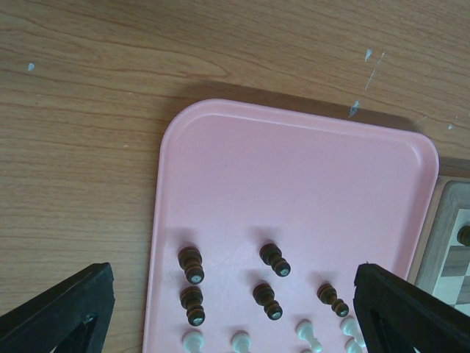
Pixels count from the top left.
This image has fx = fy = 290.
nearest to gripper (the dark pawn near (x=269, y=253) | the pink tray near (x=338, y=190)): the dark pawn
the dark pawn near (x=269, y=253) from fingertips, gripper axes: right: 2.6 cm, then down: 6.6 cm, then forward: 9.4 cm
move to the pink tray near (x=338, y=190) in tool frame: right: 8.1 cm, then down: 3.1 cm, then forward: 12.6 cm
